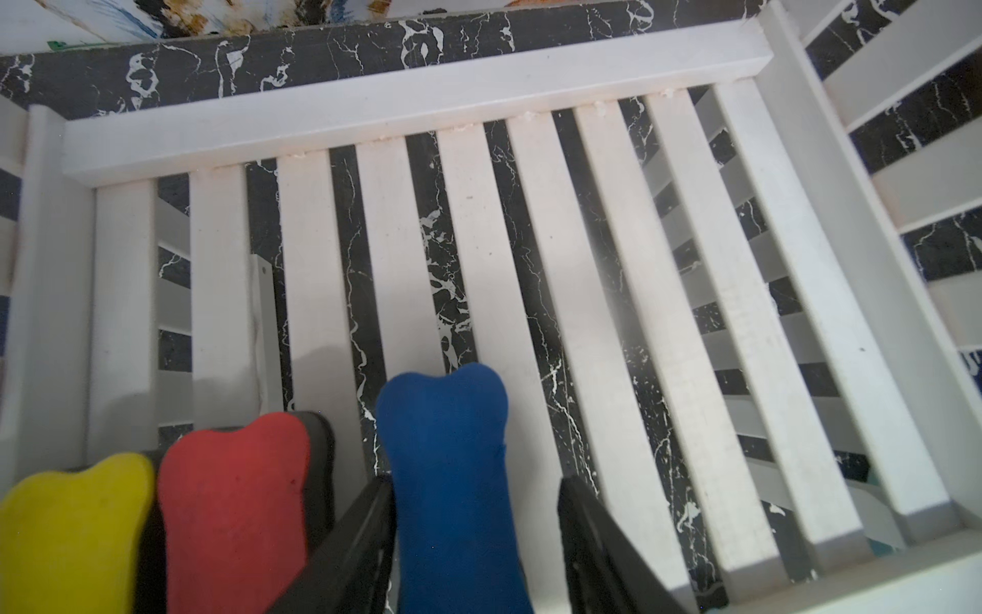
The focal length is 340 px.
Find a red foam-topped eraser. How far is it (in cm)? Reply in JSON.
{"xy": [230, 482], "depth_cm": 8.8}
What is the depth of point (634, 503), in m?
0.107
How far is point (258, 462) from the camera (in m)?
0.089
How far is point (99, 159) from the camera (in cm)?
11.6
